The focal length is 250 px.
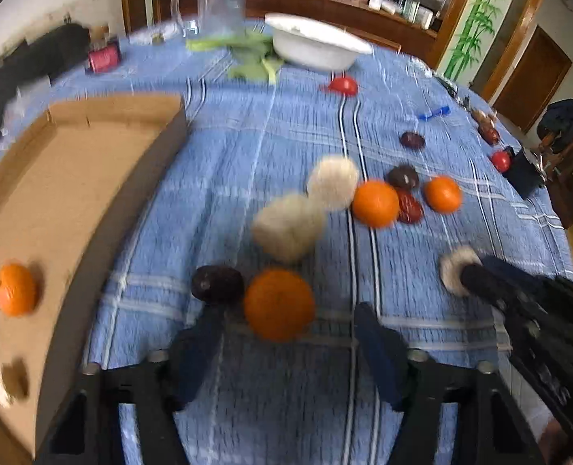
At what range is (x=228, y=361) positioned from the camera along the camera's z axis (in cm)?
11.0

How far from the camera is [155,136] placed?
132mm

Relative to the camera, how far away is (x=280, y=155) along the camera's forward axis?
18.4 cm

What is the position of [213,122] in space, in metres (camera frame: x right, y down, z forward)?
(-0.064, -0.098, 0.198)

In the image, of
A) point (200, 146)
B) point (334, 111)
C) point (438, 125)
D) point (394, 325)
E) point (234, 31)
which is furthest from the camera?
point (234, 31)

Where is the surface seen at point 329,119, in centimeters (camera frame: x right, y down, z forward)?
(4.1, -10.9, 22.1)

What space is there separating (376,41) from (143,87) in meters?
0.814

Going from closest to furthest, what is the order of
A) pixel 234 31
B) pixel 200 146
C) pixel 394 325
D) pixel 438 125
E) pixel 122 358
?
1. pixel 122 358
2. pixel 394 325
3. pixel 200 146
4. pixel 438 125
5. pixel 234 31

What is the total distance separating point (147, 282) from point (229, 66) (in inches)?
10.84

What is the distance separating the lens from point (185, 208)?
0.493 ft

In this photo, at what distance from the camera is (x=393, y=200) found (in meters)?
0.144

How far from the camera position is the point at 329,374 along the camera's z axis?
4.42 inches

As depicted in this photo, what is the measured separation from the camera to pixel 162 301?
11.8cm

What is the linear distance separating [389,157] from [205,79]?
214 millimetres

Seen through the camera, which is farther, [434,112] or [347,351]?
[434,112]

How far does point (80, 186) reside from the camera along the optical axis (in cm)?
14.7

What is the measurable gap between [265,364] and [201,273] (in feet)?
0.184

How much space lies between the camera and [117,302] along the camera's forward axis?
11.4cm

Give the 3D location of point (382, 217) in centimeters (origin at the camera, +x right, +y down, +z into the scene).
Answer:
(5.9, -1.0, 14.5)

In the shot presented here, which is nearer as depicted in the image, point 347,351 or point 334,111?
point 347,351

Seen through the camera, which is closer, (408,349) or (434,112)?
(408,349)

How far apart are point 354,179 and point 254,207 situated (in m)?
0.066

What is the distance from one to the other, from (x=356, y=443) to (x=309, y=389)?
43 mm
